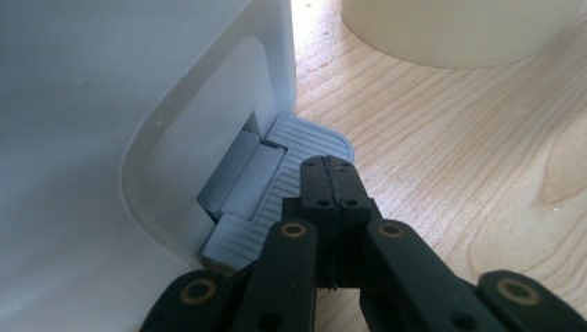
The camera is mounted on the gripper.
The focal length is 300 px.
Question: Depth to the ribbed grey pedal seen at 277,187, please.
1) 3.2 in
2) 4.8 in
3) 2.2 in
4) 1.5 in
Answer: 2)

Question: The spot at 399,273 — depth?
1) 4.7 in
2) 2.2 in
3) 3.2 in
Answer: 2)

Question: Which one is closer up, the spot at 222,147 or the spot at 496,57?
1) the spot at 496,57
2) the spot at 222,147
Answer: 2)

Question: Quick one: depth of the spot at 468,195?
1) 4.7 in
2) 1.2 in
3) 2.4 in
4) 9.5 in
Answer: 1)

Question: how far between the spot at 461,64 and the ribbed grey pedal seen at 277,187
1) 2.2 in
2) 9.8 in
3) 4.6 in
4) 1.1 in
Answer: 3)

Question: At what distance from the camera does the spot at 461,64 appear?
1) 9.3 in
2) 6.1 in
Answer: 2)

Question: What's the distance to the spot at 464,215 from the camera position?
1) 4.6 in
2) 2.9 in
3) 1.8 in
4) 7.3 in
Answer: 1)

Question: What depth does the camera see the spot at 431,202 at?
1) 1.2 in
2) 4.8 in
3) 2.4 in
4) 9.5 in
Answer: 2)

